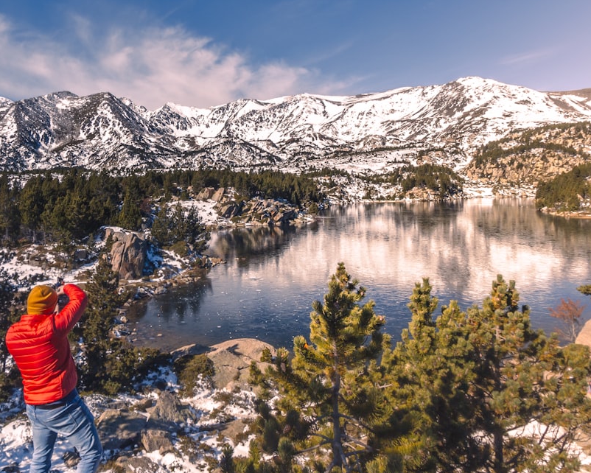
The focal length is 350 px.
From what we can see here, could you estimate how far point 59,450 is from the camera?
11.7 m

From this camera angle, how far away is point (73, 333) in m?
18.2

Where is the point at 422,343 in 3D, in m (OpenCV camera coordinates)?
(4.48, 3.83, 11.96)

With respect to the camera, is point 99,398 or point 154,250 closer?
point 99,398

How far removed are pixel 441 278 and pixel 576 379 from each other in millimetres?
41206

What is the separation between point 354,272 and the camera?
176 feet

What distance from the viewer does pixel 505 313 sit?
42.1 feet

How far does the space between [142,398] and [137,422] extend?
4210 millimetres

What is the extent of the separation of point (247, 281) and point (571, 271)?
151 feet

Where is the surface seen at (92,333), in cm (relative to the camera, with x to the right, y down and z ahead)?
(-1114, 540, 1871)

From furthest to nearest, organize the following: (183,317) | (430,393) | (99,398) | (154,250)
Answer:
1. (154,250)
2. (183,317)
3. (99,398)
4. (430,393)

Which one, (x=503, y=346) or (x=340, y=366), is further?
(x=503, y=346)

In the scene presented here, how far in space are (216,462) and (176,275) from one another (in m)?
46.3

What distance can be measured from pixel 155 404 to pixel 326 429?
12.5 meters

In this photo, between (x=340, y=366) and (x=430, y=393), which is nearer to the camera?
(x=340, y=366)

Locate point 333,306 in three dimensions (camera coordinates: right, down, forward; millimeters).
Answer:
(786, 1486, 7069)

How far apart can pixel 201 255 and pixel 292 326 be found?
39234 mm

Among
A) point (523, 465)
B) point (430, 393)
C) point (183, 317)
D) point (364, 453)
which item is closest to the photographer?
point (364, 453)

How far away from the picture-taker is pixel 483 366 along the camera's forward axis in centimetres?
1149

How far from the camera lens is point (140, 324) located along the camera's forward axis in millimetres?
36006

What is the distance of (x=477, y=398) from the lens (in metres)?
10.9

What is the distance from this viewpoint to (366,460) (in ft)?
23.4

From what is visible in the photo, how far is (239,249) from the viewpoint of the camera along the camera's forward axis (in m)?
77.4
